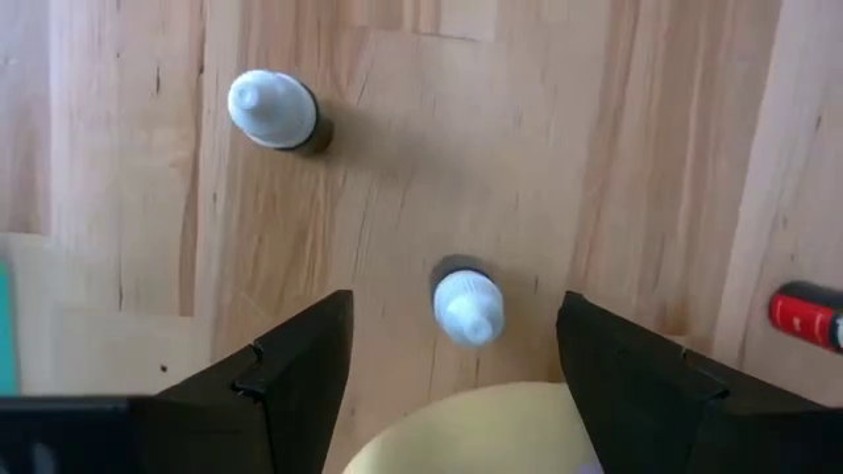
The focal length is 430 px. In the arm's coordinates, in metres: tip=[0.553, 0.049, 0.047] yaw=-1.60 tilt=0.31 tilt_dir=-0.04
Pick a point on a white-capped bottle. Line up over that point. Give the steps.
White-capped bottle: at (469, 306)
Where the gripper would land: (464, 314)
Error right in the image ≈ 0.000 m
Error up in the image ≈ 0.005 m
Image right, in the arm's axes = (cos(yaw), sin(yaw)) = (cos(-1.60), sin(-1.60)) = (-0.029, -1.000)
Image up, in the arm's axes = (-sin(yaw), cos(yaw)) = (1.000, -0.029)
Move = error right × image right + error up × image up = 0.000 × (-0.029, -1.000) + 0.005 × (1.000, -0.029) = (0.005, 0.000) m
Goal = tip + move = (0.553, 0.049) + (0.005, 0.000) = (0.558, 0.049) m
Distance to move = √(0.005² + 0.000²) = 0.005 m
Lined up to begin with (within 0.02 m)? 0.005 < 0.02, so yes
